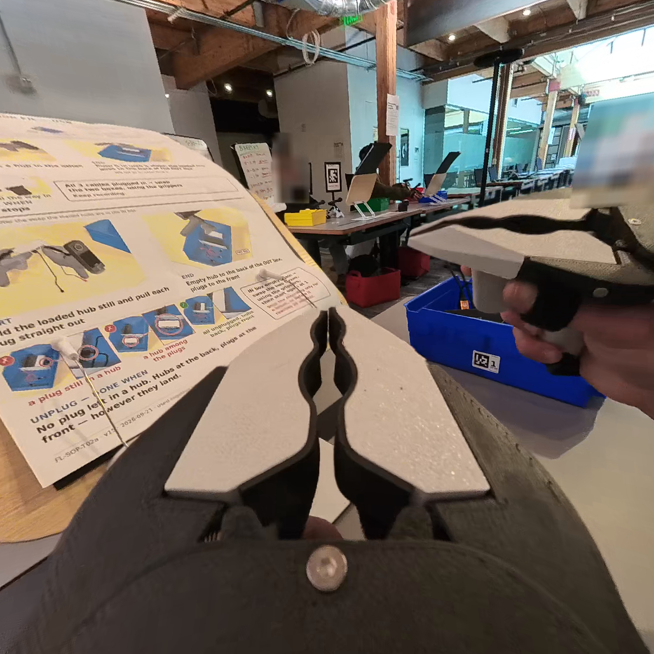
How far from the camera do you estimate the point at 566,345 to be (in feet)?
0.74

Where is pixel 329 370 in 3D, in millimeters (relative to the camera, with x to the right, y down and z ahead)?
(5, 81, 594)

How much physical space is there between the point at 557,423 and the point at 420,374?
0.45 m

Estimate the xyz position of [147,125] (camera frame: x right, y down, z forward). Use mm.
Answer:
(-2082, -2318, 3964)

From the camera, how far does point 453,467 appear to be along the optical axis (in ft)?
0.22

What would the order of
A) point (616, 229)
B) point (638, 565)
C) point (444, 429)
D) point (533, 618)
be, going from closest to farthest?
1. point (533, 618)
2. point (444, 429)
3. point (616, 229)
4. point (638, 565)

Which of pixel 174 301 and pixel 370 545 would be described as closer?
pixel 370 545

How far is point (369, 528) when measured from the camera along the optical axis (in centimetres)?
31.4

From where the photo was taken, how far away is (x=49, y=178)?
11.20 inches

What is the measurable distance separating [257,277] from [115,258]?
0.12 m

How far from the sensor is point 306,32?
181.74 inches

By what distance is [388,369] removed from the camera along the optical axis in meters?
0.09

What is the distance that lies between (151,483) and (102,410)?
6.90 inches

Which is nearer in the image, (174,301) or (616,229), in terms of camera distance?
(616,229)

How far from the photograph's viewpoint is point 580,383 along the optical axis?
17.01 inches

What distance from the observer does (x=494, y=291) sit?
206 millimetres

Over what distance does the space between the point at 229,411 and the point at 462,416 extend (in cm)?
5.6

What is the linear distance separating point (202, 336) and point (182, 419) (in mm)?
201

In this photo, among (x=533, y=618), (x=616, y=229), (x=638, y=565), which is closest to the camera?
(x=533, y=618)

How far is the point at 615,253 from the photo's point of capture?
0.17 meters

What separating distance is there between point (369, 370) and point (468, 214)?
0.496ft

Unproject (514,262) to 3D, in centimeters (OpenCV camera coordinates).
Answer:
(9.7, -3.3, 17.3)
